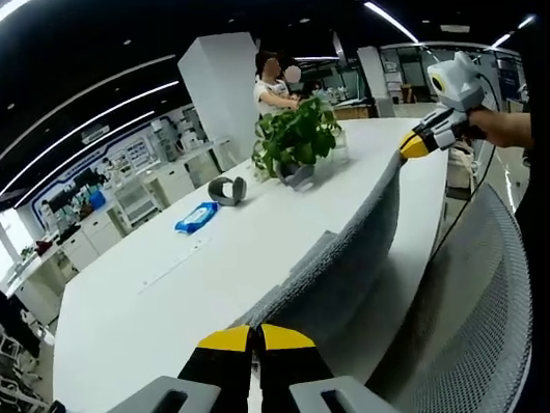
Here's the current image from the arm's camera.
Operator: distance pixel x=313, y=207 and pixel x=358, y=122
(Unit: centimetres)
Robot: 125.9 centimetres.
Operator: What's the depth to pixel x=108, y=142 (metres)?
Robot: 4.763 metres.
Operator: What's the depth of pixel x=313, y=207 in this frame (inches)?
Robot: 25.6 inches.
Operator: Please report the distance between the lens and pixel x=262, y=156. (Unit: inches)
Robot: 35.1 inches.
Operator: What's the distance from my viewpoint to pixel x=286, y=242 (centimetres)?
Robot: 53.7 centimetres.
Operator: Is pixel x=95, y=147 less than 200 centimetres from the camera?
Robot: No.
